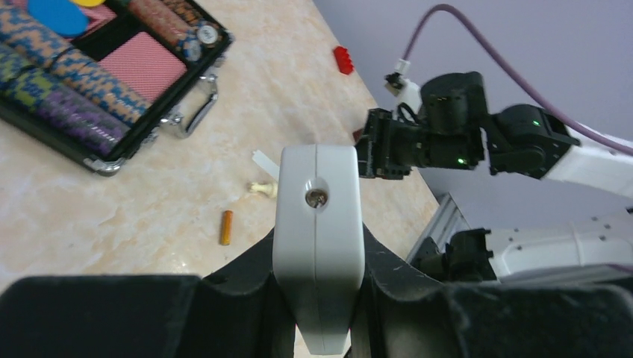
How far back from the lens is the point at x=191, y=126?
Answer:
41.8 centimeters
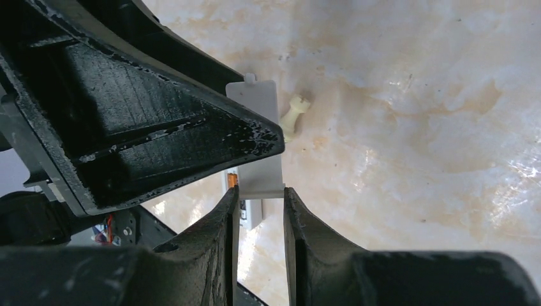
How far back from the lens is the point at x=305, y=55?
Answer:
21.9 centimeters
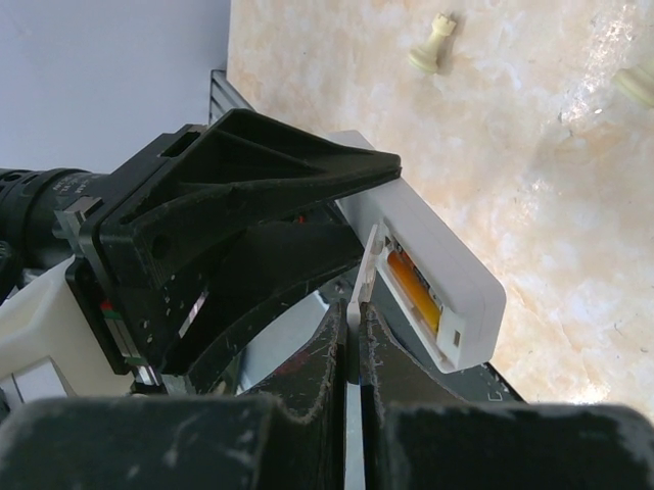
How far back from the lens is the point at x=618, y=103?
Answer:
21.6 centimeters
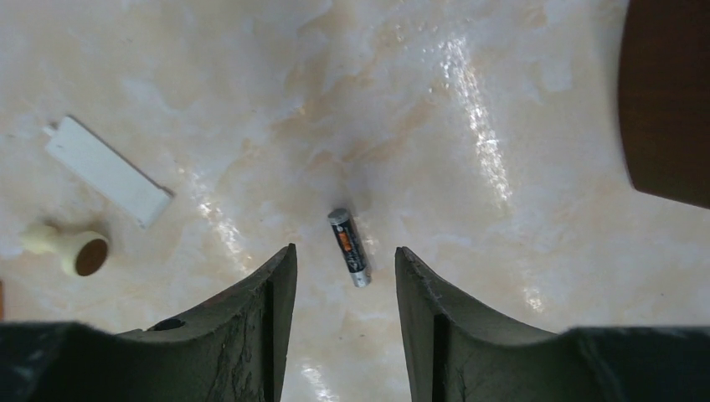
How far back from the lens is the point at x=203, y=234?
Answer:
19.4 centimeters
